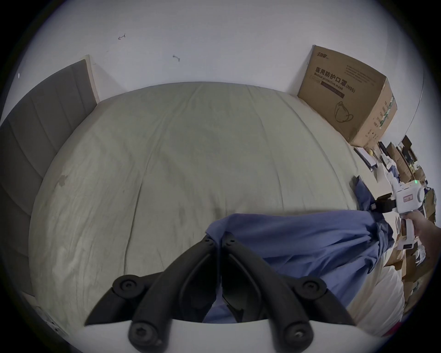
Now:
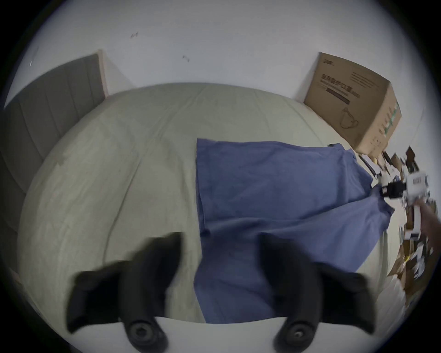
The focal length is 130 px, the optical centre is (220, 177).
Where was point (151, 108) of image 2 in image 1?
[145, 117]
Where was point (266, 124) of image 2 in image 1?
[262, 126]
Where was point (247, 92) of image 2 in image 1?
[240, 90]
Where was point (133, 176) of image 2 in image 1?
[138, 195]
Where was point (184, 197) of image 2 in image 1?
[190, 213]
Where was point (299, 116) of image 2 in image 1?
[293, 113]
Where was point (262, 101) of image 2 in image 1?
[257, 99]
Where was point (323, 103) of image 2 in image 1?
[317, 97]
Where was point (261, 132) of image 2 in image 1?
[257, 136]
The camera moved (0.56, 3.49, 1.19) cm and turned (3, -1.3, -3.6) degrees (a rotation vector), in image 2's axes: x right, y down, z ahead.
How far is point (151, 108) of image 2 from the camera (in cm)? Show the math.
Match in image 1: (145, 117)
Lens distortion: too large to triangulate
Depth ≈ 36.3 cm
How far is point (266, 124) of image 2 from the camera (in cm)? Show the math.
Match in image 1: (262, 126)
Lens distortion: too large to triangulate
Depth ≈ 36.2 cm
